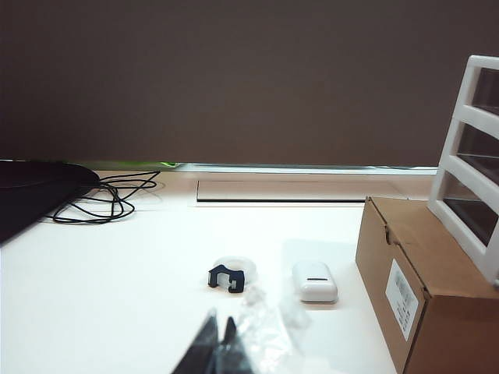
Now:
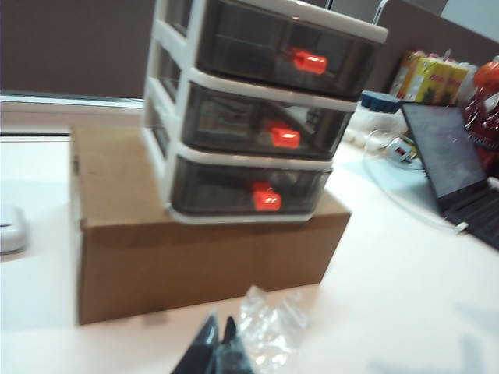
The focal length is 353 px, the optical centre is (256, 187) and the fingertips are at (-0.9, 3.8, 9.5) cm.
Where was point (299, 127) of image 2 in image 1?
out of view
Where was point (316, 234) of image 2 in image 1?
out of view
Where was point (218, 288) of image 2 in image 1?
out of view
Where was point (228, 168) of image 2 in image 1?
out of view
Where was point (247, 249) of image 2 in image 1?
out of view
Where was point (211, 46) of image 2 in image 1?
out of view
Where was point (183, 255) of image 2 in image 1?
out of view
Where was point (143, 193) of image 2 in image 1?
[462, 266]
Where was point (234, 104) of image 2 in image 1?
out of view
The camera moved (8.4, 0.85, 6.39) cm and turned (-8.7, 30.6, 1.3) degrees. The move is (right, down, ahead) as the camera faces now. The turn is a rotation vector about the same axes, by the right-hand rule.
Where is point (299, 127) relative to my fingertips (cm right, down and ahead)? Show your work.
In image 1: out of view, so can't triangulate
Estimated depth ~ 26.9 cm
Right of the camera = (x - centre x) * depth / focal length = (299 - 256) * 26.9 / 353 = 3.3 cm
Down from the camera = (y - centre y) * depth / focal length = (127 - 187) * 26.9 / 353 = -4.6 cm
Offset = (right, down, depth) - fingertips = (3.3, -4.6, 26.9) - (-0.9, 3.8, 9.5) = (4.2, -8.4, 17.4) cm
Between the fingers? no
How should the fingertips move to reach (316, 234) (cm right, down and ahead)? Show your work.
In image 1: out of view, so can't triangulate
Estimated depth ~ 34.2 cm
Right of the camera = (x - centre x) * depth / focal length = (316 - 256) * 34.2 / 353 = 5.8 cm
Down from the camera = (y - centre y) * depth / focal length = (234 - 187) * 34.2 / 353 = 4.6 cm
Offset = (right, down, depth) - fingertips = (5.8, 4.6, 34.2) - (-0.9, 3.8, 9.5) = (6.7, 0.8, 24.7) cm
Between the fingers? no
